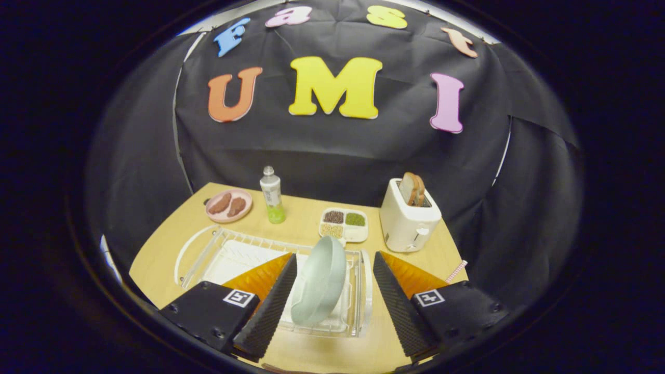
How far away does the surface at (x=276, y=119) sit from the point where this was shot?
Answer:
~578 millimeters.
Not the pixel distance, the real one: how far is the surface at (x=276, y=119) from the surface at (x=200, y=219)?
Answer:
~552 millimeters.
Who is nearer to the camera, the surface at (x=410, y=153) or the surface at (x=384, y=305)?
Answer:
The surface at (x=384, y=305).
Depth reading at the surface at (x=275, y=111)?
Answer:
~560 millimeters.
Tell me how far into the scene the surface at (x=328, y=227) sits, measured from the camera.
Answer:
~548 millimeters.
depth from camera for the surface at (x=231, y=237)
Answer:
~436 millimeters.
